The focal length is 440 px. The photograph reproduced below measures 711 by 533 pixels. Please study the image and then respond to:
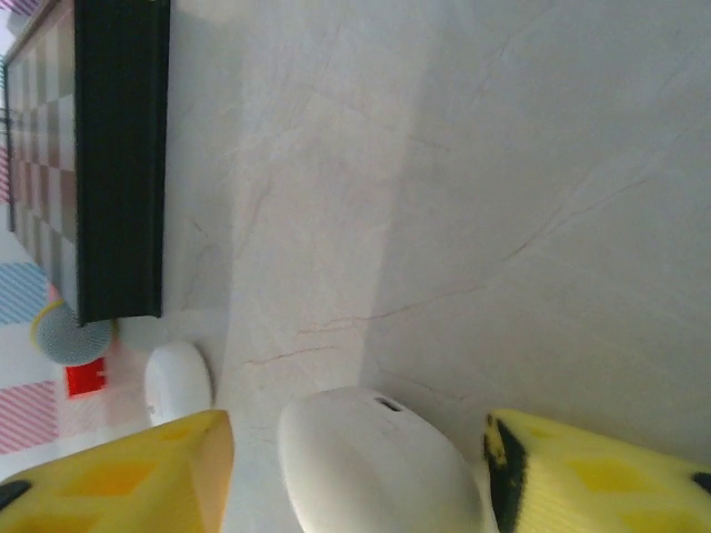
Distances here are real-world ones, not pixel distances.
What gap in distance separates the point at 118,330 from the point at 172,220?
5.55 inches

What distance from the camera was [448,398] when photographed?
4.31 inches

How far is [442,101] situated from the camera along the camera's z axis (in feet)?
0.349

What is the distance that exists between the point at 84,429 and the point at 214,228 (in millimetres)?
374

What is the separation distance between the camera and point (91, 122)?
21.6 cm

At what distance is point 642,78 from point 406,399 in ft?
0.294

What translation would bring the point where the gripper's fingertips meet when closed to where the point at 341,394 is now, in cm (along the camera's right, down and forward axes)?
(-0.4, -0.5, 1.2)

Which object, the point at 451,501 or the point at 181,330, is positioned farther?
the point at 181,330

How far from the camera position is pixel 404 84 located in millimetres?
115

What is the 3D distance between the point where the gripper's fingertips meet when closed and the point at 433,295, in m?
0.039

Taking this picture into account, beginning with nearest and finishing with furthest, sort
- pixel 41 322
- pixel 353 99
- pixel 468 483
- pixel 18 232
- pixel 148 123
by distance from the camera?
1. pixel 468 483
2. pixel 353 99
3. pixel 148 123
4. pixel 41 322
5. pixel 18 232

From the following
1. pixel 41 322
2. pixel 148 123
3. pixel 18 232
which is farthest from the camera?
pixel 18 232

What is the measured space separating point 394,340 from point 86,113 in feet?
0.641

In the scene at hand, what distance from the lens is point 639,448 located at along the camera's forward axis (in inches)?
2.79

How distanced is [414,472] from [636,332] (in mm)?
48

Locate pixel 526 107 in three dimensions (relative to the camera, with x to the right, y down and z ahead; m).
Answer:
(0.037, -0.034, 0.091)

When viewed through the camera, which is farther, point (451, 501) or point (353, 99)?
point (353, 99)

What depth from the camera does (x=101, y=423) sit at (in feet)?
1.281

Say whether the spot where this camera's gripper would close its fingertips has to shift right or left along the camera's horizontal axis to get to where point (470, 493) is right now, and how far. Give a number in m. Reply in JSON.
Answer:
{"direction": "right", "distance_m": 0.022}

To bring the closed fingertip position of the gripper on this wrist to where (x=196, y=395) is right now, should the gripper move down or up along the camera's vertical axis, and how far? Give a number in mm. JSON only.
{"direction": "down", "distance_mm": 24}

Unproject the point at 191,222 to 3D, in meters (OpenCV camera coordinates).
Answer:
(-0.080, -0.023, 0.220)

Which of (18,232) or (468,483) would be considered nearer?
(468,483)

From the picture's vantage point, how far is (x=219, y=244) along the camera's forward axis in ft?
0.650

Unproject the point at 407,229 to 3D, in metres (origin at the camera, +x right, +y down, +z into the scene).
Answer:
(0.015, -0.010, 0.117)

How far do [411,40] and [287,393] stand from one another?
4.88 inches

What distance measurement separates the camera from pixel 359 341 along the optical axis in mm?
133

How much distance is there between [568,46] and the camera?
84mm
